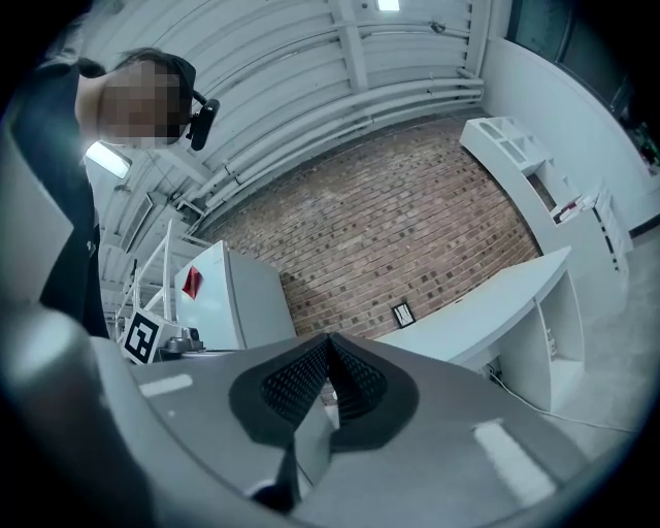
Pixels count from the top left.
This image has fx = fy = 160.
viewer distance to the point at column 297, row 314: 114.7 centimetres.
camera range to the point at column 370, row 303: 102.7 centimetres.
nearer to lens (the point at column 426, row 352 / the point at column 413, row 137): The point at column 426, row 352.
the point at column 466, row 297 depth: 79.0 centimetres.
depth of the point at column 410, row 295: 96.7 centimetres.
